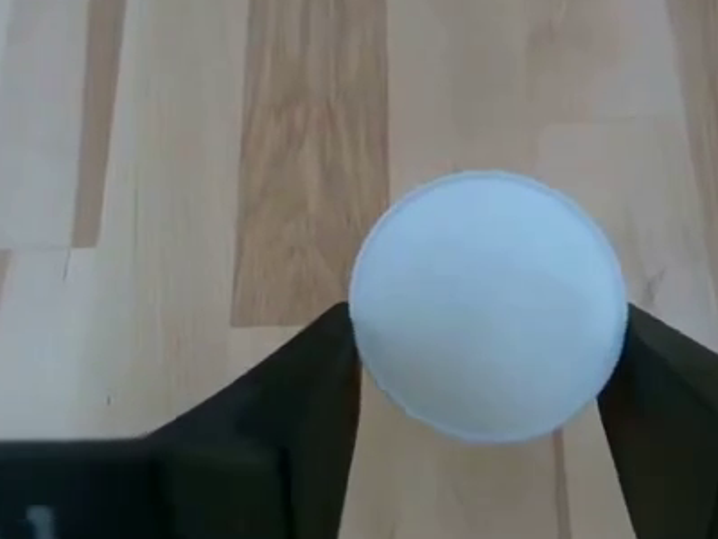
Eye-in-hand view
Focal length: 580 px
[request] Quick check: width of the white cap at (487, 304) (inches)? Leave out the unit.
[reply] 1.7
